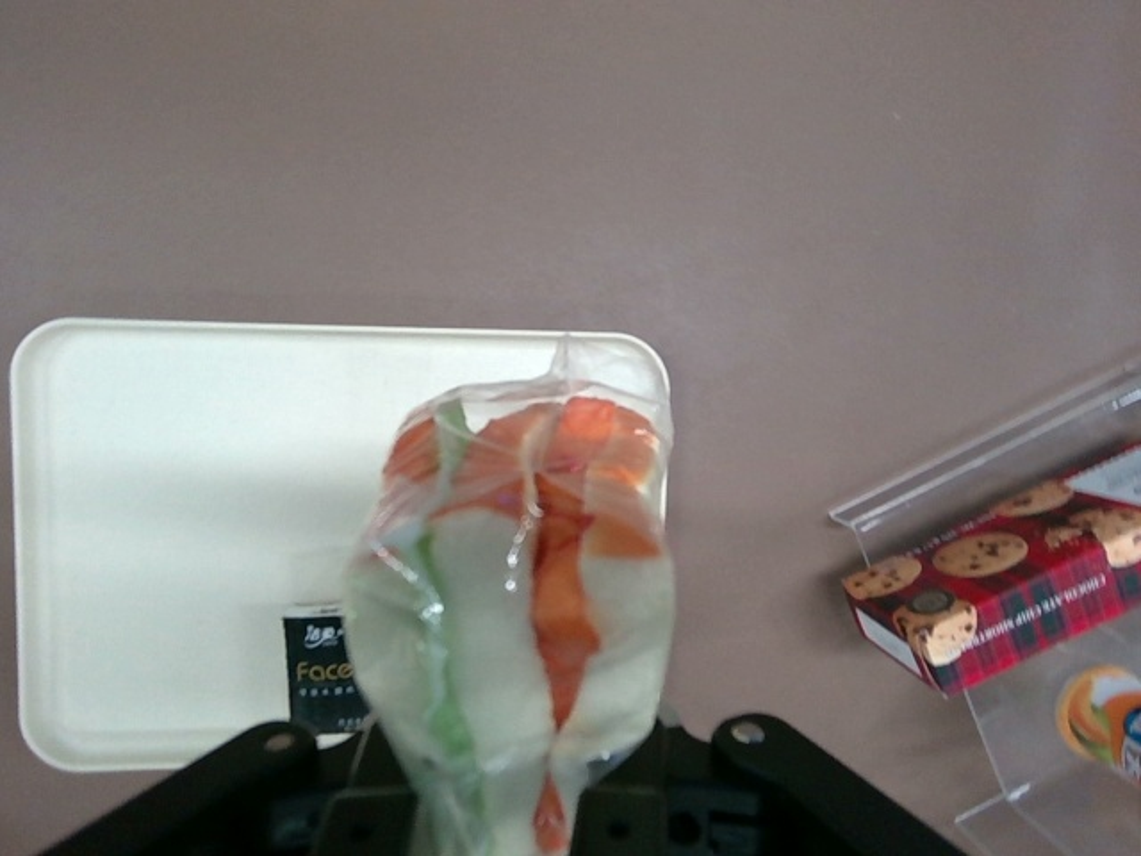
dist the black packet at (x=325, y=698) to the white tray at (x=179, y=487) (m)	0.155
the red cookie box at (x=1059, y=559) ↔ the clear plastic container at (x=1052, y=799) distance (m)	0.242
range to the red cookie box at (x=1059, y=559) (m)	0.349
